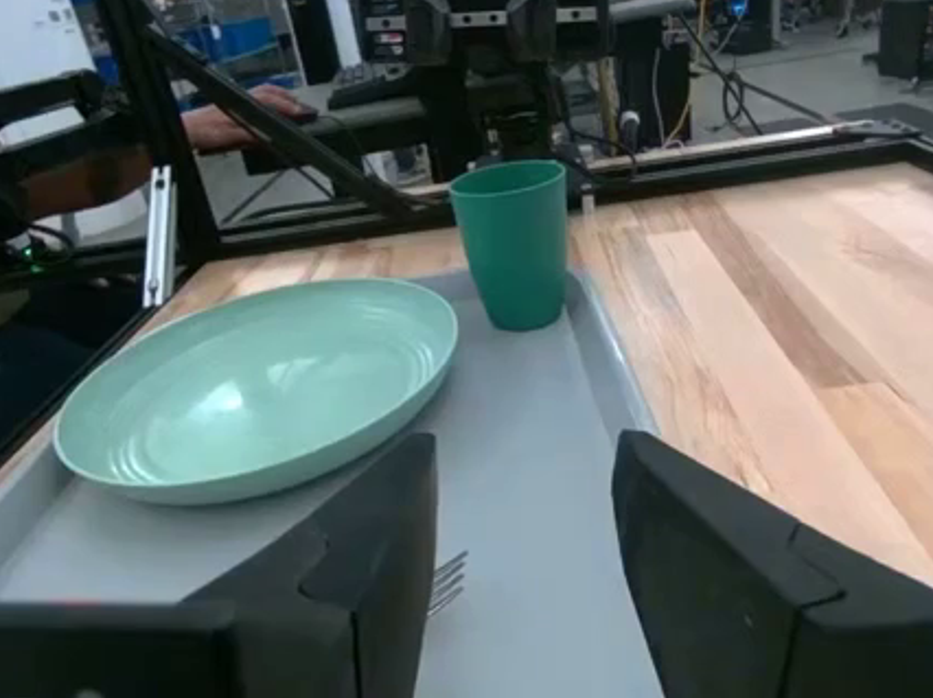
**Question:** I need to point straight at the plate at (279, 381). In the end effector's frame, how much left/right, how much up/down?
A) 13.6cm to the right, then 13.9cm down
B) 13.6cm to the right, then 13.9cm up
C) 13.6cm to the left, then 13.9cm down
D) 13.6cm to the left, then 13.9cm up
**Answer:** C

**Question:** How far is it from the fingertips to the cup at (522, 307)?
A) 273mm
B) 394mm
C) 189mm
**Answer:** B

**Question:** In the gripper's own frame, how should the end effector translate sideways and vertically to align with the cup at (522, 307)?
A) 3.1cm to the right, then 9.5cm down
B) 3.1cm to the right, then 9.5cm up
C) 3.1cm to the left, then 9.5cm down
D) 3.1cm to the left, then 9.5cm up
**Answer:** A

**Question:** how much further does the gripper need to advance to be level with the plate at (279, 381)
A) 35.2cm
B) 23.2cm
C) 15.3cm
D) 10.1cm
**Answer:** A

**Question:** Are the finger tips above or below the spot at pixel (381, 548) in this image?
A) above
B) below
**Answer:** A

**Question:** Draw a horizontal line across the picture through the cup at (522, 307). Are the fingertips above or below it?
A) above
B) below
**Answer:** B

